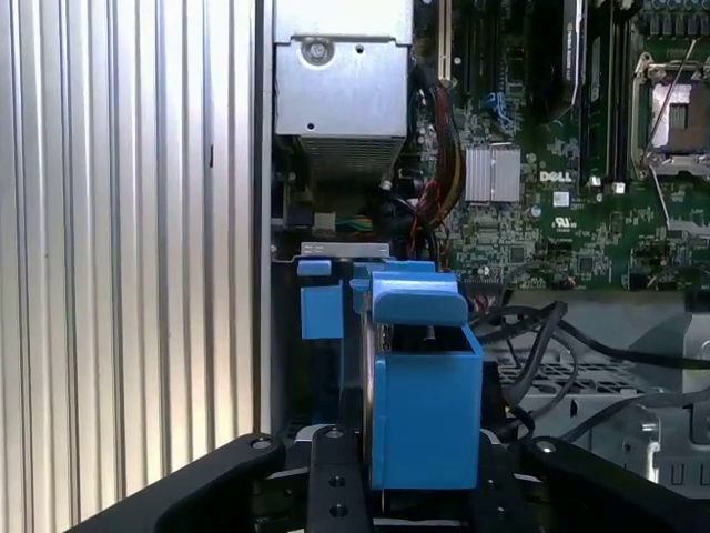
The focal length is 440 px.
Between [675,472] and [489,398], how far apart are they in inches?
8.55

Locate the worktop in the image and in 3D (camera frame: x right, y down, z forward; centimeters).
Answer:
[123,255], at (-18.7, -1.3, 35.4)

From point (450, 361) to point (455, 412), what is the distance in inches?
0.44

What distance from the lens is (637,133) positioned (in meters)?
0.356

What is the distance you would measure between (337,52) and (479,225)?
0.198 meters

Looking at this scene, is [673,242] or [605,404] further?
[673,242]

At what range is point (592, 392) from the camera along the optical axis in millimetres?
288

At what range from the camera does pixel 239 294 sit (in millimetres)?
361

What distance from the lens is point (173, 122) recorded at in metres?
0.357

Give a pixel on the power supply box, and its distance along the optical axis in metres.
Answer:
(342,93), 0.206 metres

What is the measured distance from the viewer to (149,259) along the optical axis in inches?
14.00

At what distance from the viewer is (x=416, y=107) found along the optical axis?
0.329 meters

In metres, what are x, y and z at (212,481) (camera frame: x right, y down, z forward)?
(-0.029, 0.043, 0.090)

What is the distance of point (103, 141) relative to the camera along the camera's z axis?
1.157 ft

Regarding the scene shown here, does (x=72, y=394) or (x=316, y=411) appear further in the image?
(x=72, y=394)

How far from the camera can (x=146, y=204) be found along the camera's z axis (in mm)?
355

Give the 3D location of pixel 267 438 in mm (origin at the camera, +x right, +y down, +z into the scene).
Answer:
(-21, 41, 109)

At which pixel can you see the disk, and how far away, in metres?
[427,412], 0.095 metres

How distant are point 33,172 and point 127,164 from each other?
0.245ft
